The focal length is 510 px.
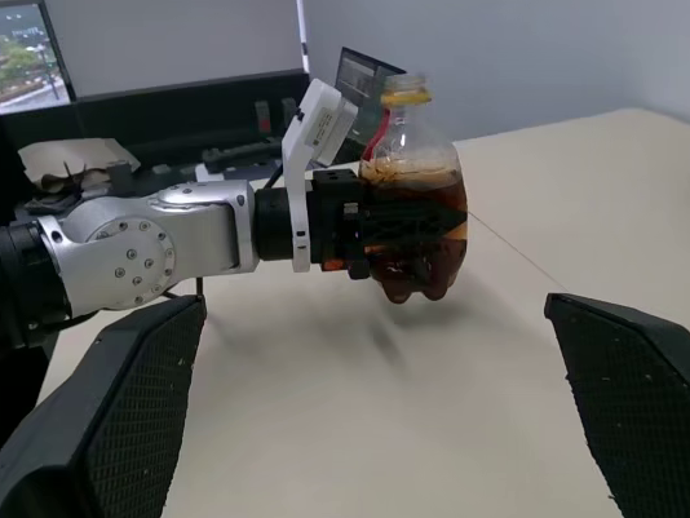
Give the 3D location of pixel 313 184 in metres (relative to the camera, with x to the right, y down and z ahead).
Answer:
(-0.022, -0.050, 0.345)

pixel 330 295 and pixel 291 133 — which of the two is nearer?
pixel 291 133

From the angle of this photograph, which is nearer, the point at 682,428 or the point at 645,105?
the point at 682,428

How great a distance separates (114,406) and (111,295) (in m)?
0.25

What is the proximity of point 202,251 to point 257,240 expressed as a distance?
1.46 inches

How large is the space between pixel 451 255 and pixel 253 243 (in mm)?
141

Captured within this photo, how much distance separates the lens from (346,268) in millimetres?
363

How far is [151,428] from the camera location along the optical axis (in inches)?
2.86

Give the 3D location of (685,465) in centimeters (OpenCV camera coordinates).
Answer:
(4.4, 2.7, 6.7)

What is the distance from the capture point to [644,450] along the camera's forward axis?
0.247ft

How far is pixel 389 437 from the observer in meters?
0.30

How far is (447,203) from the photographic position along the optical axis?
35.1 cm

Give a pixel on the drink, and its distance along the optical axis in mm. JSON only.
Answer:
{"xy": [416, 273], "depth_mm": 377}

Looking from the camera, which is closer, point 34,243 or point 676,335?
point 676,335

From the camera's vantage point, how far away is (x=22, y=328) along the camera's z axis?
0.27m

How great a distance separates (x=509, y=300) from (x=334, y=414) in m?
0.18

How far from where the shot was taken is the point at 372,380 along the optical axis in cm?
34.2

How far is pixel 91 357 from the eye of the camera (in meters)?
0.07
